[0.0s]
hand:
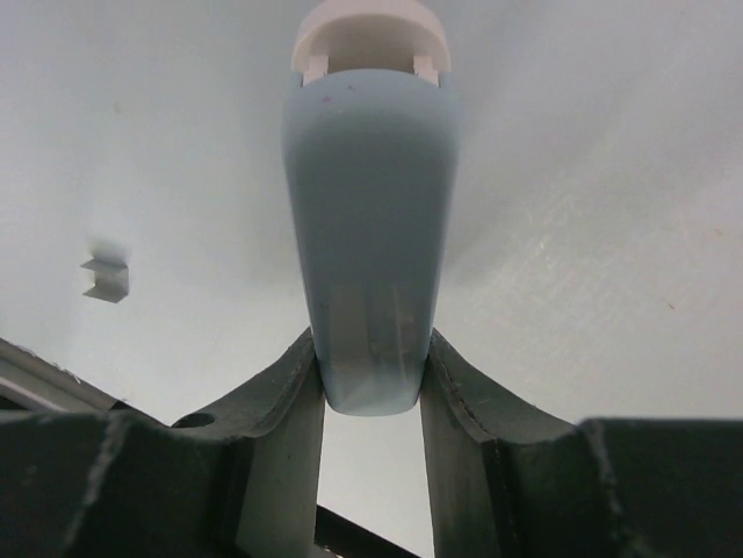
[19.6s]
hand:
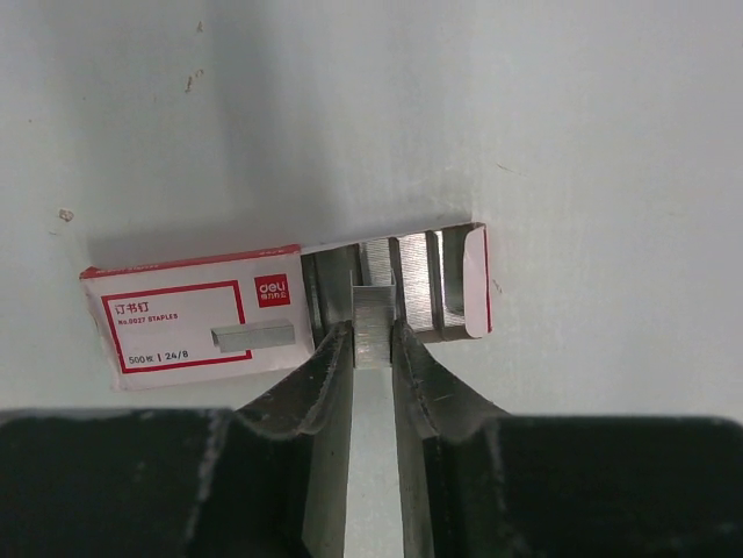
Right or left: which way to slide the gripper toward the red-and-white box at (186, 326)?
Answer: Left.
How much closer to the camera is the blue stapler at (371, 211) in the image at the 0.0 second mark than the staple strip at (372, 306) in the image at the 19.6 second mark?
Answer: 6.5 centimeters.
